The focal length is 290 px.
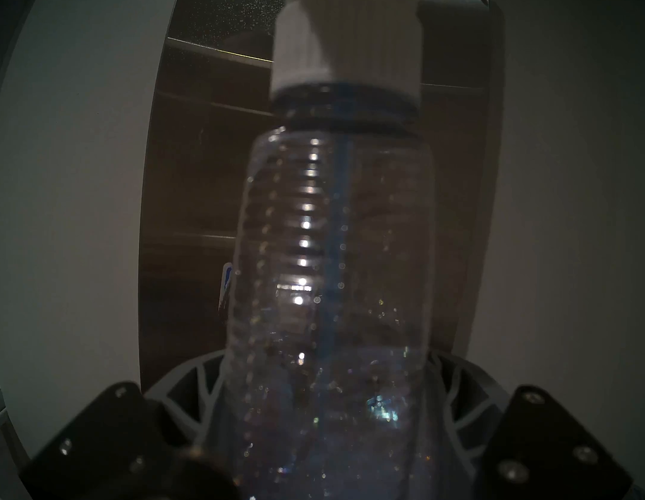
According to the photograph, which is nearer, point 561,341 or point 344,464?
point 344,464

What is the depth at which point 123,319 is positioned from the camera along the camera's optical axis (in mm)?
260

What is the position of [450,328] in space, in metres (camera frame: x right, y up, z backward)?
(0.123, -0.075, -0.269)

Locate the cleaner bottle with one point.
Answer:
(327, 257)

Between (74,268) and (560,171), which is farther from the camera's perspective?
(560,171)

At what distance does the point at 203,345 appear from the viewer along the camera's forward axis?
0.848 feet

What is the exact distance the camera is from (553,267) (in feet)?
1.095

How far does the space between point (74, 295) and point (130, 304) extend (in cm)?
8.3

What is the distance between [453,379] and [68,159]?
39.1 centimetres

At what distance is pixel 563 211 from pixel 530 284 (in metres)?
0.103

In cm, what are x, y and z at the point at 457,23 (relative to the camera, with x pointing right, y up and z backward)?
(12.7, 21.6, -24.3)

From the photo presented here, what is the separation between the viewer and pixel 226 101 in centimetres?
24.1

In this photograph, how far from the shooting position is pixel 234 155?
0.245 meters

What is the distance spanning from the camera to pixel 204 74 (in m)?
0.237

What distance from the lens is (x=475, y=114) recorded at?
25.2 centimetres

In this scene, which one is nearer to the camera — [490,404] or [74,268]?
[490,404]

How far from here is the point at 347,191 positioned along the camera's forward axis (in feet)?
0.255

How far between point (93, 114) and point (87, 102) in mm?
25
